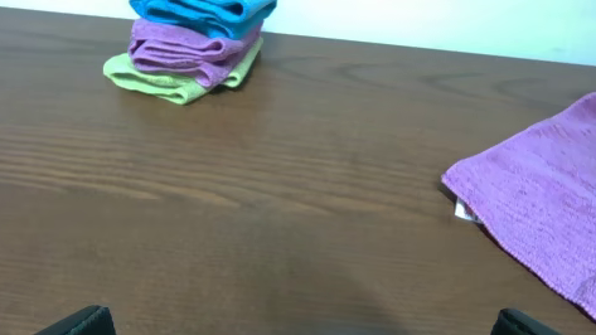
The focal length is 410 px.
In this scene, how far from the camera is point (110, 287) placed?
0.844 ft

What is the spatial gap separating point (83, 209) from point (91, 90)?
18.2 cm

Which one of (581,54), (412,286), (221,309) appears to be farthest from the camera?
(581,54)

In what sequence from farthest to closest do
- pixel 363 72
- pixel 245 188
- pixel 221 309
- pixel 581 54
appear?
pixel 581 54, pixel 363 72, pixel 245 188, pixel 221 309

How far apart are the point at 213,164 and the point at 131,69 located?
15.9 cm

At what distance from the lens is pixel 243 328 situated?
0.244 metres

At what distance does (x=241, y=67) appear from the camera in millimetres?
454

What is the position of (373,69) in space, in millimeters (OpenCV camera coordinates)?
(97, -125, 533)

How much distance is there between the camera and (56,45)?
502 millimetres

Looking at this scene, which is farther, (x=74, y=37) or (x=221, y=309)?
(x=74, y=37)

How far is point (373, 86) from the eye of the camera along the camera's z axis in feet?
1.638

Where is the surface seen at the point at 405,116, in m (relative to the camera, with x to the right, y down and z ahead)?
(0.117, -0.056, 0.451)

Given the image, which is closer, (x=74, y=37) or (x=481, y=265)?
(x=481, y=265)

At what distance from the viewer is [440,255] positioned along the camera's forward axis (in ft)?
0.996

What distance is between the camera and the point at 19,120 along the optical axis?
1.251 ft

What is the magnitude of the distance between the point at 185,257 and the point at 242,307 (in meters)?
0.056

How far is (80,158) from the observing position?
0.349m

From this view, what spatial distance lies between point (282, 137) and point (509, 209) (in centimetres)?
21.2

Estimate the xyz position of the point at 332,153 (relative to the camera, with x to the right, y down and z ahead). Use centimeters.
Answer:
(3.2, -1.3, 38.8)

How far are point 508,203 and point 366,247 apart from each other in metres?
0.142

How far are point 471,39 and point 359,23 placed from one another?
0.170 meters

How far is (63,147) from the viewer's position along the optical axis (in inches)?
14.07

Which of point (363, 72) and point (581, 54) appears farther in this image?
point (581, 54)
